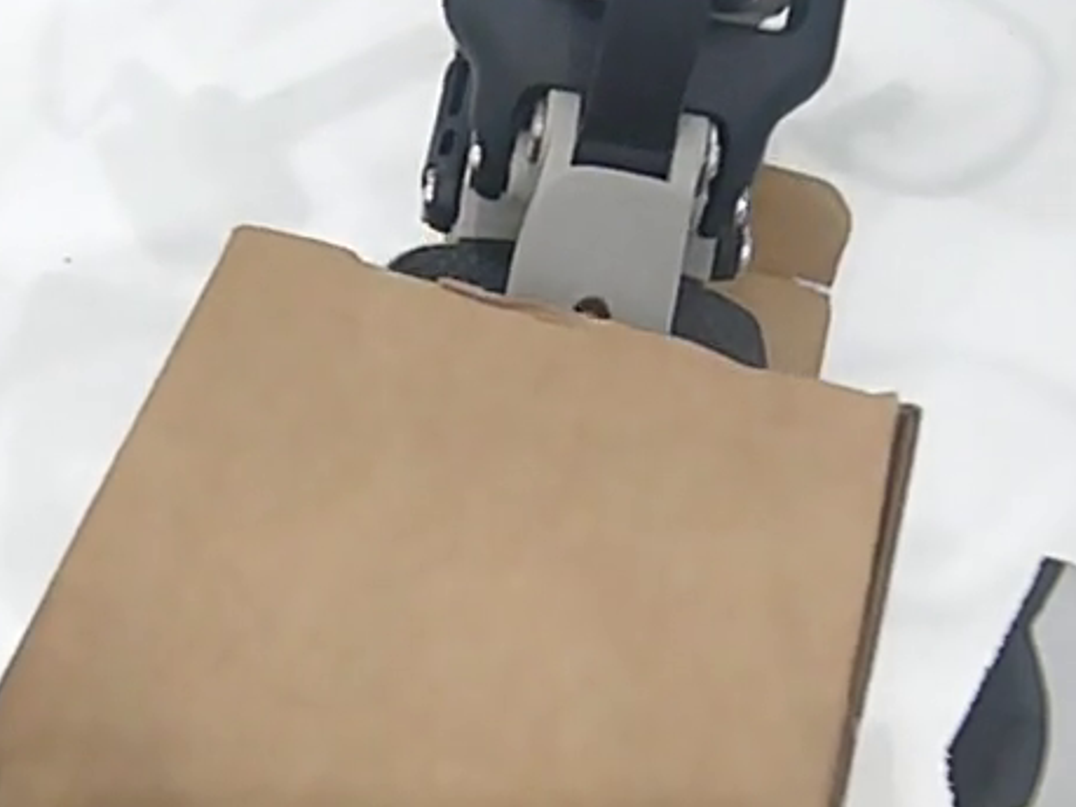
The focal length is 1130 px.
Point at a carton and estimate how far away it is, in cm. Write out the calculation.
Pixel: (455, 693)
Edges: (123, 448), (859, 708)
Size in the image = sqrt((859 - 123)**2 + (708 - 448)**2) = 781 px
True size ~ 8.0 cm
Distance from the camera = focal length * true size / size in the image = 1130 * 8.0 / 781 = 11.6 cm
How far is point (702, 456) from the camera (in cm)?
11.9
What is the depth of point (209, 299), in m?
0.131
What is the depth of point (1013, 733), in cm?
10.1
